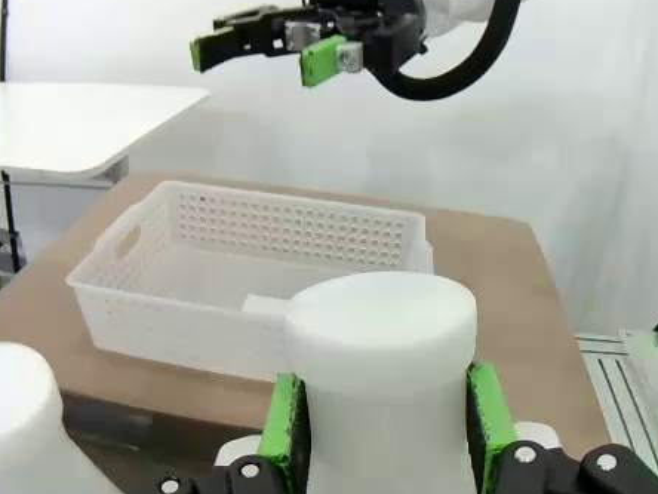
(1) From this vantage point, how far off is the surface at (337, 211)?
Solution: about 56 cm
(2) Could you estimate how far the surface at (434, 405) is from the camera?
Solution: about 12 cm
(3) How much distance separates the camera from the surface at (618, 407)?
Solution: about 65 cm
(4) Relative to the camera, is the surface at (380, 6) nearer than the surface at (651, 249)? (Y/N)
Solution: Y
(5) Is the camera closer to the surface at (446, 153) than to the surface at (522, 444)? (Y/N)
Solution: N
